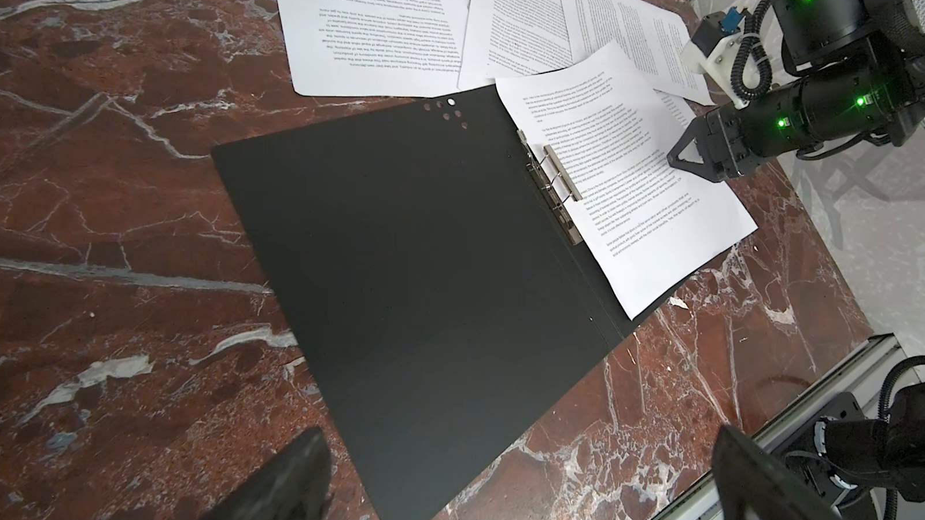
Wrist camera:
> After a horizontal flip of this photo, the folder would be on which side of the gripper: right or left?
right
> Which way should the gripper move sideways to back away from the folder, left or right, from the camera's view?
right
